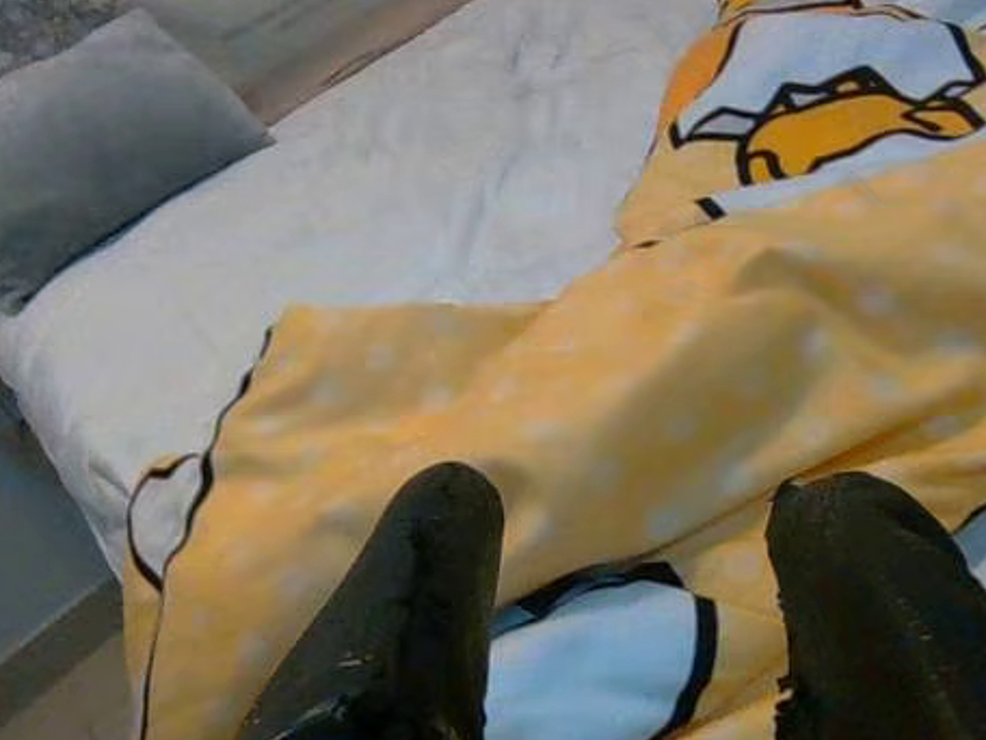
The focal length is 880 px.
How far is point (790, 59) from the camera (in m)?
0.450
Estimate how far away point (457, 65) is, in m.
1.079
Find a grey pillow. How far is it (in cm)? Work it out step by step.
Pixel: (100, 130)
Edges: (16, 71), (116, 228)
Size in pixels = sqrt((116 - 16)**2 + (228 - 71)**2) = 186 px
True size ~ 21.4 cm
Distance from the camera = focal length * true size / size in pixels = 880 * 21.4 / 186 = 101.2 cm
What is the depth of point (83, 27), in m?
1.174
